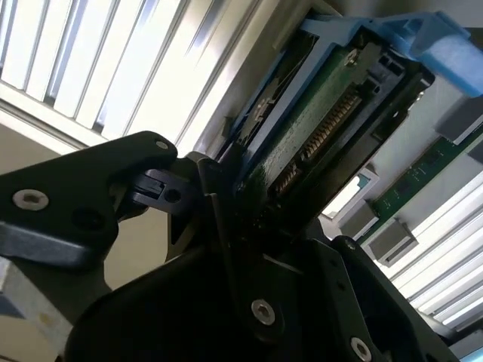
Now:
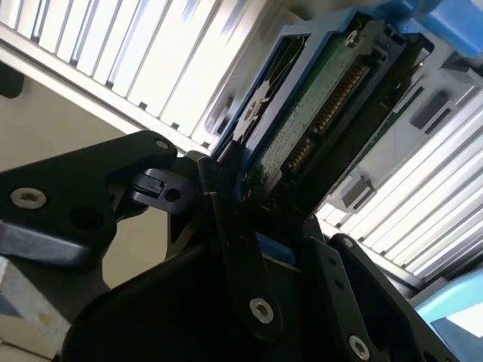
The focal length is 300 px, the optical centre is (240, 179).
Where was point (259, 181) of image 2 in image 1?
moved
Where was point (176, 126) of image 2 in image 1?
hidden
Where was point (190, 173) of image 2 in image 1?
on the gripper
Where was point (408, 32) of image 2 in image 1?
moved
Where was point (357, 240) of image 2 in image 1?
hidden
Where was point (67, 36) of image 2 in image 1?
out of view
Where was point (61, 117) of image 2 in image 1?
hidden
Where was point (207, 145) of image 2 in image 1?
hidden
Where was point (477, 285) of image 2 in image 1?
out of view
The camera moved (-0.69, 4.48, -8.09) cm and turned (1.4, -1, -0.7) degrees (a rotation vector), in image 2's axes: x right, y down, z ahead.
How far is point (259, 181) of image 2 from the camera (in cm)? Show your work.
Match in image 1: it moved, so can't triangulate
Depth by eye ≈ 12.0 cm
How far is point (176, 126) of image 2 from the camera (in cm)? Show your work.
Match in image 1: hidden, so can't triangulate
Depth by eye ≈ 34.4 cm
